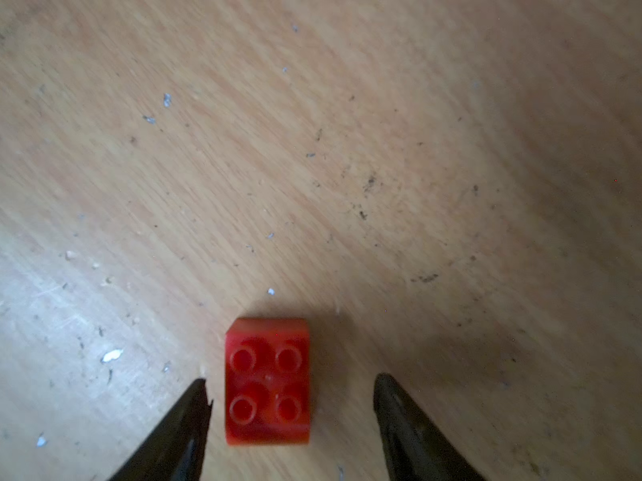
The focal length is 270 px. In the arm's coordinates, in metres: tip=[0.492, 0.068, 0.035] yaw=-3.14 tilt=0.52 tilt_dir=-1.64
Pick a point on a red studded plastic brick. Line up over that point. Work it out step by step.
Red studded plastic brick: at (267, 344)
Where the gripper would land: (285, 388)
Error right in the picture ~ -0.007 m
Error up in the picture ~ 0.014 m
Picture right, in the arm's axes = (cos(yaw), sin(yaw)) = (cos(-3.14), sin(-3.14)) = (-1.000, -0.002)
Picture up, in the arm's axes = (-sin(yaw), cos(yaw)) = (0.002, -1.000)
Move = error right * picture right + error up * picture up = -0.007 * (-1.000, -0.002) + 0.014 * (0.002, -1.000) = (0.007, -0.014) m
Goal = tip + move = (0.492, 0.068) + (0.007, -0.014) = (0.499, 0.054) m
Length of the move = sqrt(0.007**2 + (-0.014)**2) = 0.016 m
Lined up before moving (within 0.02 m)? 0.016 < 0.02, so yes
